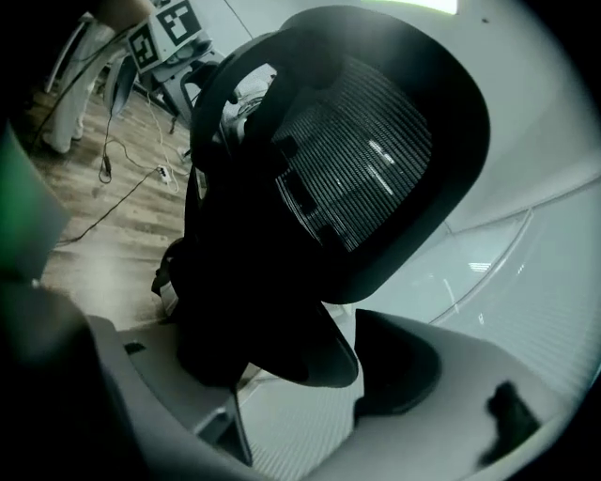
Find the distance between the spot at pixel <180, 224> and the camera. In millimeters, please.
Somewhere near 1065 mm.
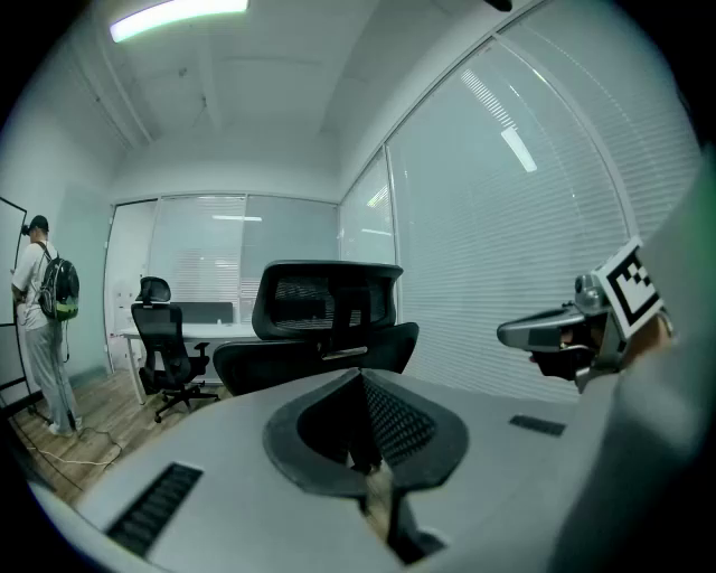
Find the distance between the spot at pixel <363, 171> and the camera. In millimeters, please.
Somewhere near 1689 mm.
